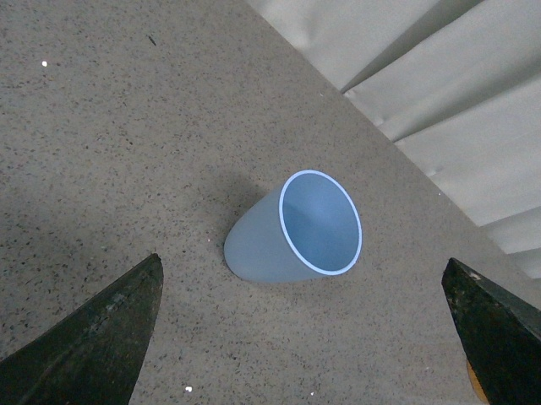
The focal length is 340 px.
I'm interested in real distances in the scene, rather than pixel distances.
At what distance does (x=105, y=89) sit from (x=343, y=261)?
24.6 centimetres

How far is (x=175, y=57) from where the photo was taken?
1.154ft

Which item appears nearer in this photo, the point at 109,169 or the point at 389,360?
the point at 109,169

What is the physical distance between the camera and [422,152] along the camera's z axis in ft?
1.842

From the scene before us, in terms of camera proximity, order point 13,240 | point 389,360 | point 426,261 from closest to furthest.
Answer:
point 13,240
point 389,360
point 426,261

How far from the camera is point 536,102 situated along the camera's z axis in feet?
1.415

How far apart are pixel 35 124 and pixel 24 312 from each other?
0.135 meters

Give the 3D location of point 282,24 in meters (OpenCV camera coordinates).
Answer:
(0.018, -0.261, 0.475)

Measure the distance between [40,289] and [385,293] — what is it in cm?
35.9

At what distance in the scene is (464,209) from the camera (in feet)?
2.089

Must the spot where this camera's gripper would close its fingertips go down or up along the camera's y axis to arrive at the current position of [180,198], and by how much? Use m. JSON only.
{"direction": "up", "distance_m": 0.026}

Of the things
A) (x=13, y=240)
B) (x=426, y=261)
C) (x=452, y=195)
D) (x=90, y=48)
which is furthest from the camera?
(x=452, y=195)

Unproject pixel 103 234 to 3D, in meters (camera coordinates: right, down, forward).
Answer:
(-0.124, 0.020, 0.249)

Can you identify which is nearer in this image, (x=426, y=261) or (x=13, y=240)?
(x=13, y=240)

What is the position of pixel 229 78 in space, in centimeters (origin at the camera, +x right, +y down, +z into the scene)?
(-4.7, -14.9, 38.8)

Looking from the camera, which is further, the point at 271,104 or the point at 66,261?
the point at 271,104

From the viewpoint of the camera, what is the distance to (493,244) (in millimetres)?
668

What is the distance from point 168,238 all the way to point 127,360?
20.2 cm

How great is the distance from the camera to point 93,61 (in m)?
0.294

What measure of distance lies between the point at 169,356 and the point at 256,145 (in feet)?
0.748

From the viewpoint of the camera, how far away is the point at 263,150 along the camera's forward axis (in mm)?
378

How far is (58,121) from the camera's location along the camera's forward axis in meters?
0.258

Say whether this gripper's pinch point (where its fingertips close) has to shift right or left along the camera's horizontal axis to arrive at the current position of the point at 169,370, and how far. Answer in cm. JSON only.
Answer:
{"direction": "left", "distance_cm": 8.4}

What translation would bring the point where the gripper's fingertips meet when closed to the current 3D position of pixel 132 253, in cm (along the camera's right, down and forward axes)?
(-11.6, 1.7, 15.5)

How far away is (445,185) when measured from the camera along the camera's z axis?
60.9 centimetres

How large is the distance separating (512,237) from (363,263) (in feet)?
1.423

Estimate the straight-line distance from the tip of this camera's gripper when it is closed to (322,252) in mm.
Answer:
176
